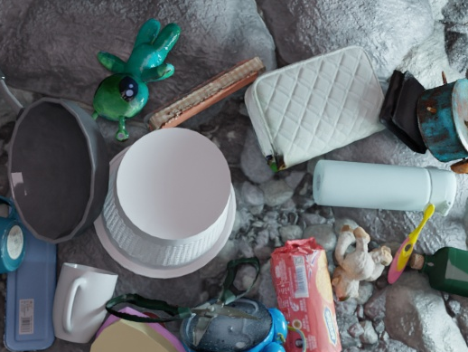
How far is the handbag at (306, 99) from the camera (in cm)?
120.8
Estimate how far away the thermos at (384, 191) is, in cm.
120.3
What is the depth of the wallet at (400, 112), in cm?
123.2
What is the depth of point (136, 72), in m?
1.124
